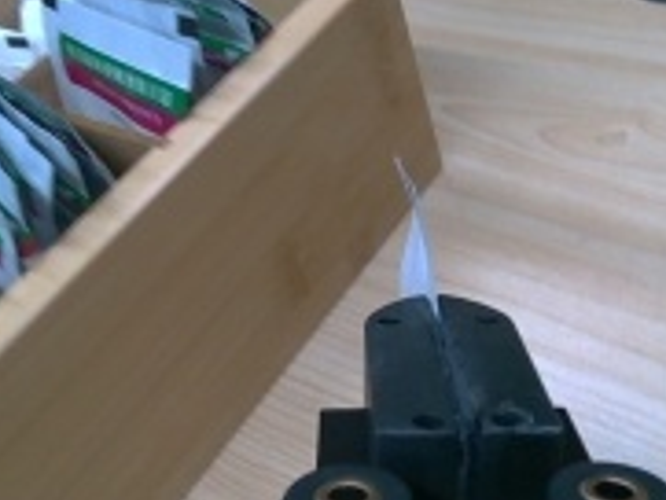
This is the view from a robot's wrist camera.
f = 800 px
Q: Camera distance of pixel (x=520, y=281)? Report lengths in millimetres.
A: 225
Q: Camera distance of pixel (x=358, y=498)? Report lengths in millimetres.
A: 73
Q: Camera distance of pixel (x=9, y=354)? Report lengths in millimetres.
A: 158
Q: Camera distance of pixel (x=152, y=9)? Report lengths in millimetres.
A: 201
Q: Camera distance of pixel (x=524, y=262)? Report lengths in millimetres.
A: 229
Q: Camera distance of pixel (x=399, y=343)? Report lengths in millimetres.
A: 105
